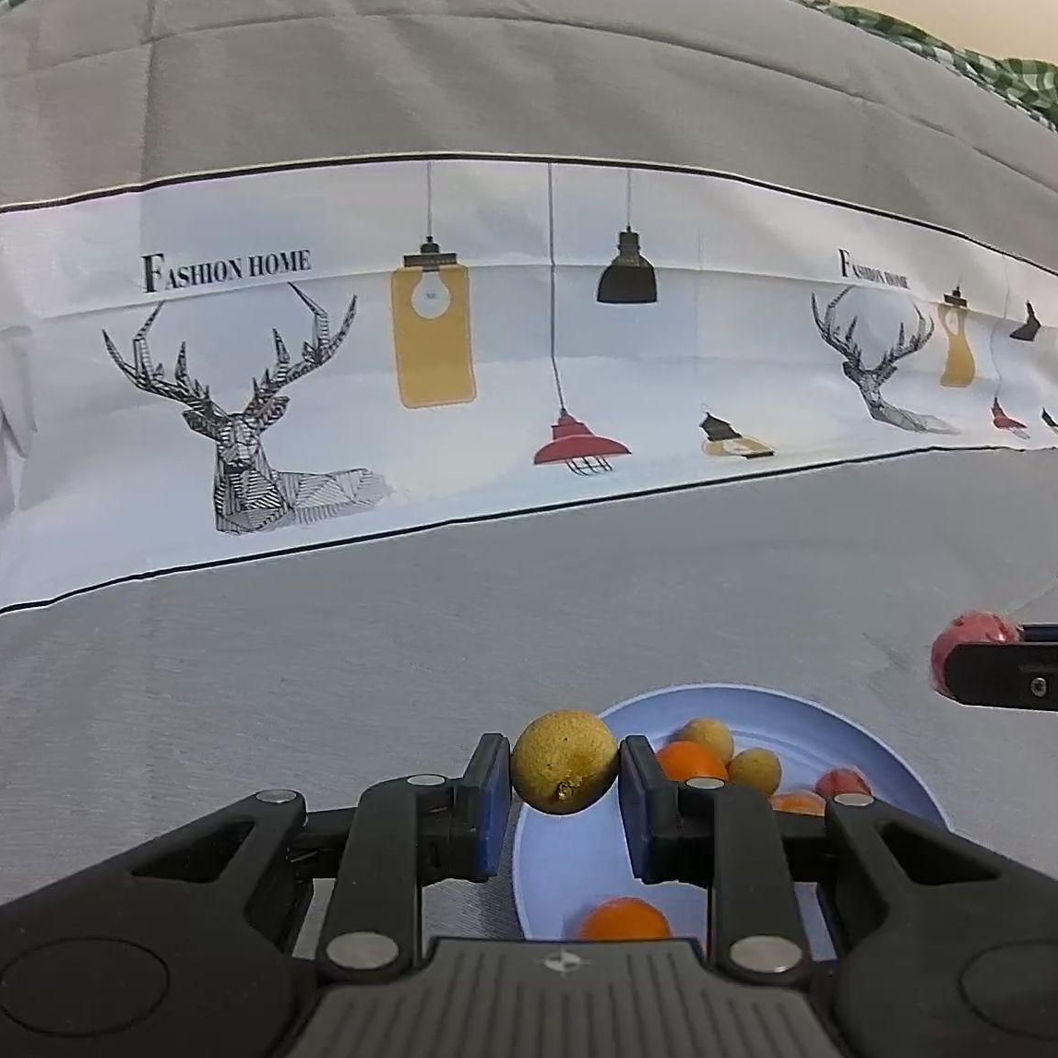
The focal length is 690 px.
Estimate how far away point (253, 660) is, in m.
0.335
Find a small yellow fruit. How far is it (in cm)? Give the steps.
Location: (565, 758)
Edge pixels: (564, 710), (564, 814)
Size in the image = 814 - 710 = 104 px
Real size ~ 2.3 cm
Depth = focal length * real size / size in the image = 690 * 2.3 / 104 = 15.3 cm
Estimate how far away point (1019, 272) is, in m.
0.696
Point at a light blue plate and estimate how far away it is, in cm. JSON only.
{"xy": [570, 862], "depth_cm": 26.8}
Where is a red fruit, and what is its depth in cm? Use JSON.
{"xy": [980, 624], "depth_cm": 19.4}
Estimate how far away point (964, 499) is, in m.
0.558
